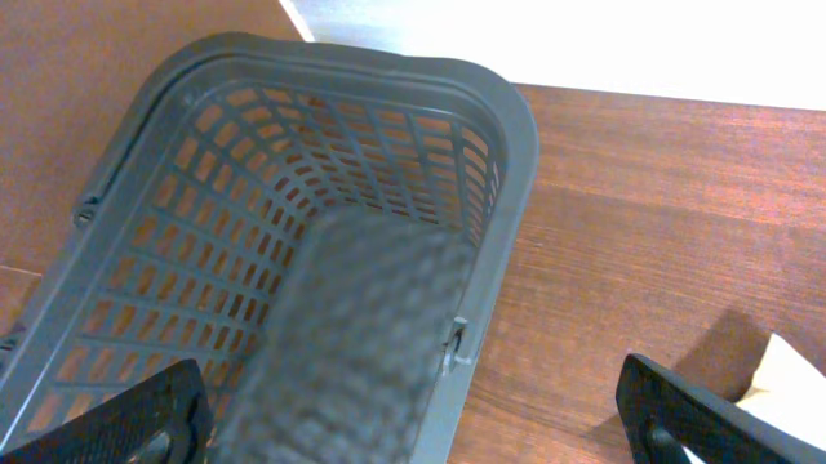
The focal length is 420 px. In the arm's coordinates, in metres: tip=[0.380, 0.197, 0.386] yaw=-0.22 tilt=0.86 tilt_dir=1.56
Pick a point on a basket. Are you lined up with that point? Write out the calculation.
Basket: at (291, 143)
Going straight down, the gripper lands at: (467, 389)
Offset right in the image ≈ -0.187 m
Offset up in the image ≈ 0.243 m
Image right, in the arm's axes = (cos(yaw), sin(yaw)) = (cos(-0.22), sin(-0.22)) = (0.976, -0.218)
Image up, in the arm's axes = (-sin(yaw), cos(yaw)) = (0.218, 0.976)
Move = offset right × image right + offset up × image up = -0.187 × (0.976, -0.218) + 0.243 × (0.218, 0.976) = (-0.130, 0.278) m
Goal = tip + move = (0.380, 0.197) + (-0.130, 0.278) = (0.250, 0.475) m
Distance to move = √((-0.130)² + 0.278²) = 0.307 m
Lined up (within 0.02 m)? 0.307 ≥ 0.02, so no
